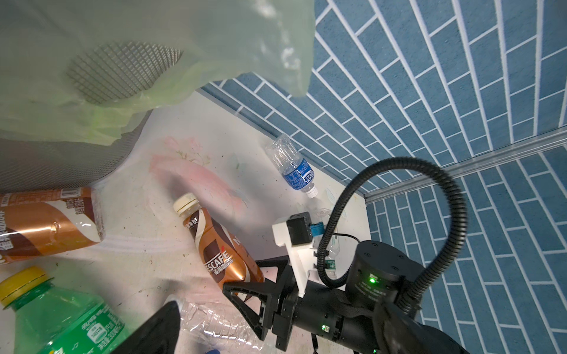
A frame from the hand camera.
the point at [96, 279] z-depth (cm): 23
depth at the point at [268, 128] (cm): 54
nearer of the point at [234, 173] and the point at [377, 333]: point at [377, 333]
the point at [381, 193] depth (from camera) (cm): 81
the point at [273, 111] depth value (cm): 49
